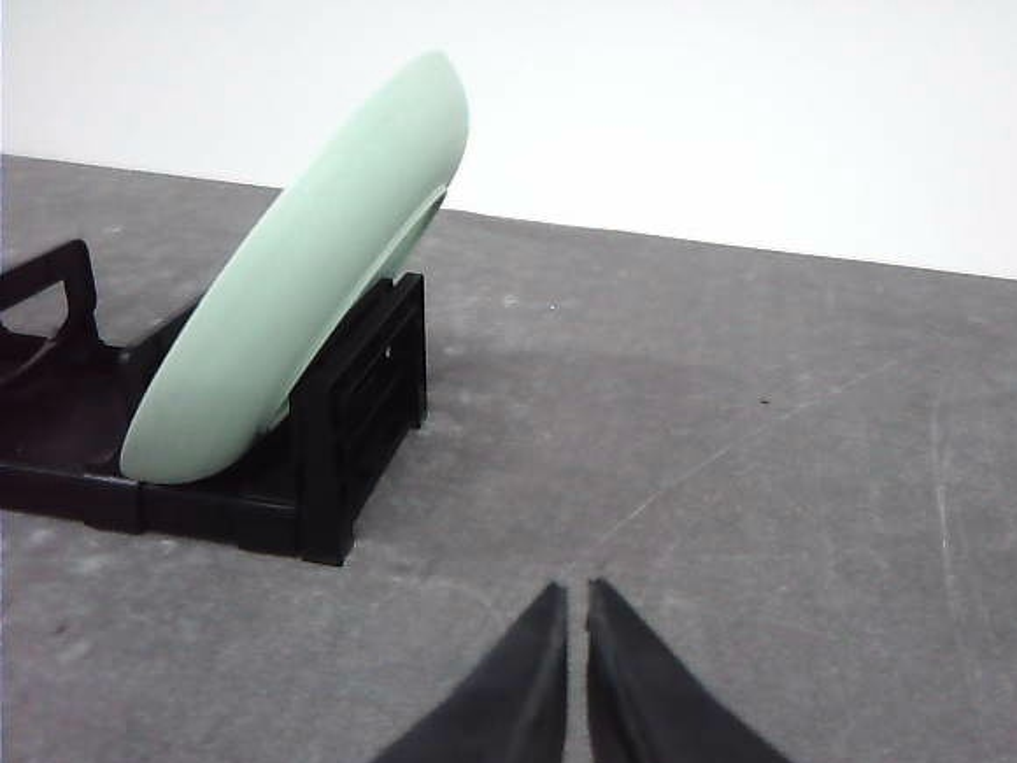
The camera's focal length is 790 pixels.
Judging from the image, the pale green plate is about 0.17 m long.
The camera sees the pale green plate at a depth of 0.24 m.
